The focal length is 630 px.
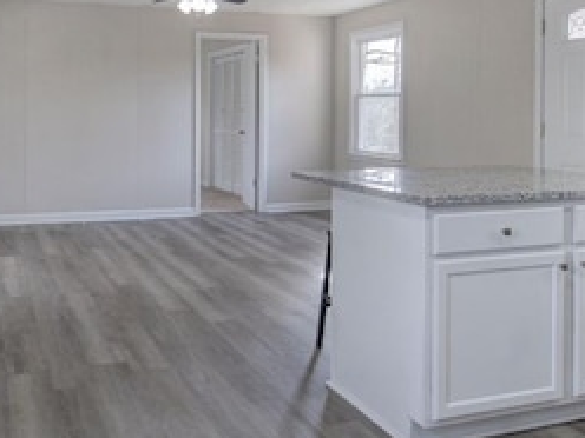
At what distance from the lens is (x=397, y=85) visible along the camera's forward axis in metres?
6.61

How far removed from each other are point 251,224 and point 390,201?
4.28 metres

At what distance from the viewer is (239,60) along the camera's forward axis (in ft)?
25.7

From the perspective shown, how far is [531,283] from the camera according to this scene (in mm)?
2521

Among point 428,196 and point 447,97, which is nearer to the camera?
point 428,196

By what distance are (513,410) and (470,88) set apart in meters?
3.66

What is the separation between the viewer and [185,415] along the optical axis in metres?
2.58

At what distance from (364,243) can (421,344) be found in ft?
1.51

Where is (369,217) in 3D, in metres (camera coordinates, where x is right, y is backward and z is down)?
(0.29, -2.61, -0.02)

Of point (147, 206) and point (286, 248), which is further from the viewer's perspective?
point (147, 206)

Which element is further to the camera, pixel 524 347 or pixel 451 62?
pixel 451 62

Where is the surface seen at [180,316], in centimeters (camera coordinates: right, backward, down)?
(-67, -372, 55)

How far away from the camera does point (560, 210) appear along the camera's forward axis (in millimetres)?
2528

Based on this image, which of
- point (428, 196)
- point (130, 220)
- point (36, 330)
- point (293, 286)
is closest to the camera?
point (428, 196)

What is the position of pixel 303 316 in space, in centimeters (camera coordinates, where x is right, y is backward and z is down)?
(3, -386, 54)

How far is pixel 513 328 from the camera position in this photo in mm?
2516

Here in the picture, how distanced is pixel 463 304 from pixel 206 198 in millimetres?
6078

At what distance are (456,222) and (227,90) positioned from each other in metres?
6.56

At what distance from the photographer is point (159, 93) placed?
261 inches

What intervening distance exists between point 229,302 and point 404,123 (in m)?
3.23

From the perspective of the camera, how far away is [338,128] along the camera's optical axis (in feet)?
25.0

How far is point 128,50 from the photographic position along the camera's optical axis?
6.39m

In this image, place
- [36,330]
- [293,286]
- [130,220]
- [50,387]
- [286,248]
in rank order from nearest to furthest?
1. [50,387]
2. [36,330]
3. [293,286]
4. [286,248]
5. [130,220]
